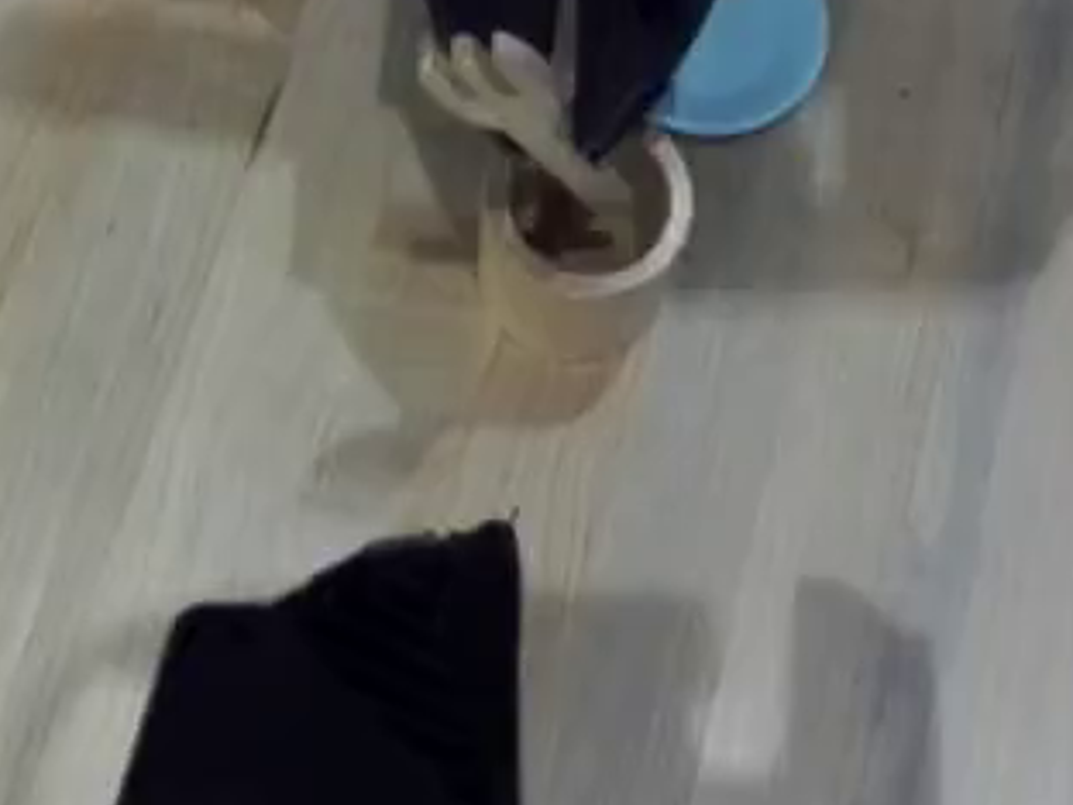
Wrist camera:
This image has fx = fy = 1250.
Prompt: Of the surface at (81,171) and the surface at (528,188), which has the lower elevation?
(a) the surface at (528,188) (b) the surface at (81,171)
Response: (b) the surface at (81,171)

